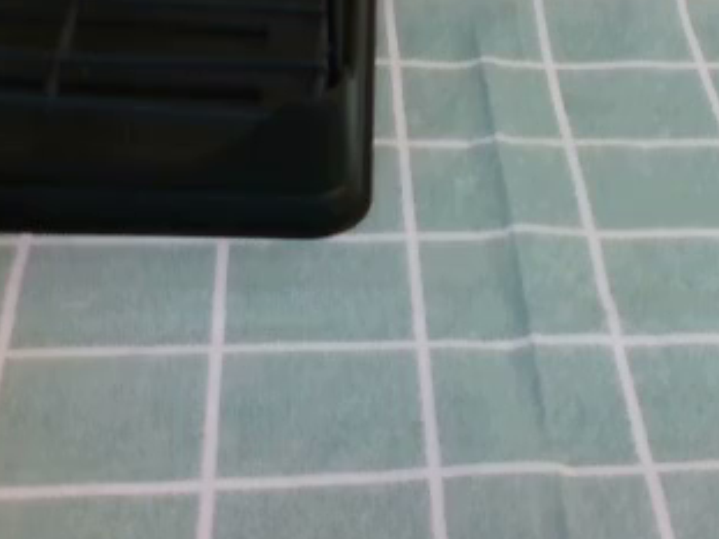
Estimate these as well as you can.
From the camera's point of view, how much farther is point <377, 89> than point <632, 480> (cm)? 10.7
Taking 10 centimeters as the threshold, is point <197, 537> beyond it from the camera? Yes.
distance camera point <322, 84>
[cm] 37.4
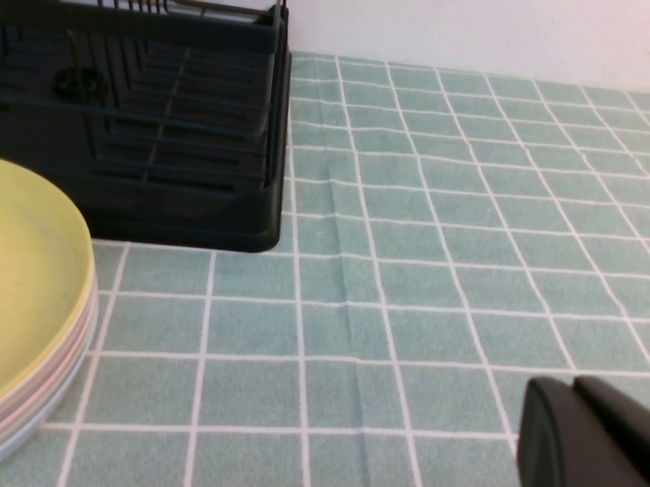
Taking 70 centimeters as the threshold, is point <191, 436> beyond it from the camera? No.
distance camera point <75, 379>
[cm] 29.7
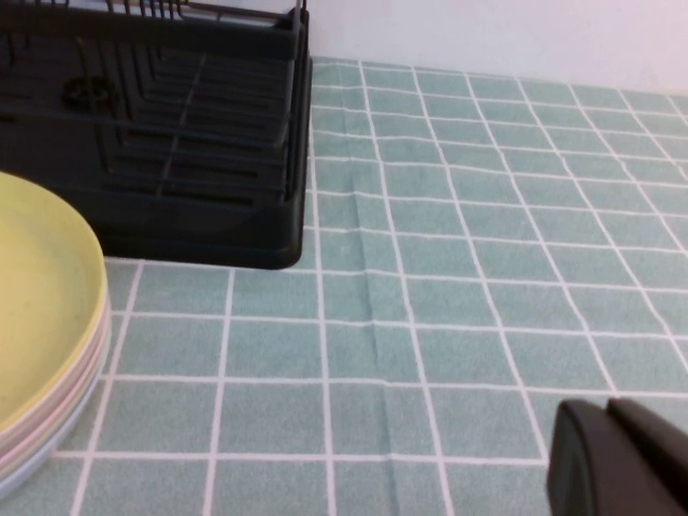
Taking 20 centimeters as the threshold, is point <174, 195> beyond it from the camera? Yes.
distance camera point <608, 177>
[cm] 51.3
